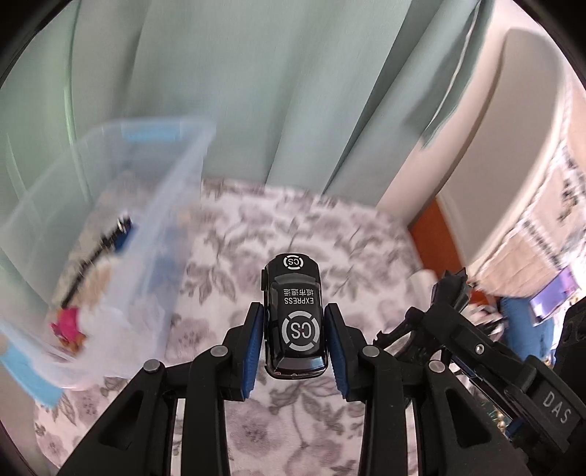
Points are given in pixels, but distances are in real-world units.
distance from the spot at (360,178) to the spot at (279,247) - 0.199 m.
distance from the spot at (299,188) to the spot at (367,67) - 0.249 m.
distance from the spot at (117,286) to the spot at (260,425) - 0.200 m.
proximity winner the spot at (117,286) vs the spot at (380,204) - The spot at (117,286).
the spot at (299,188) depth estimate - 0.406 m.
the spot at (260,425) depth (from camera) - 0.186 m.
